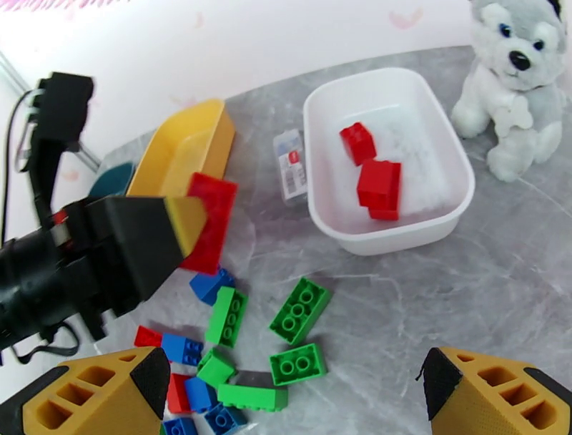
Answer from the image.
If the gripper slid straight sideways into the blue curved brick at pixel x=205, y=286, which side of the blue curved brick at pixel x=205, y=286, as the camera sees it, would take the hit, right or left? right
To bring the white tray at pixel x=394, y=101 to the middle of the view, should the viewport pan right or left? right
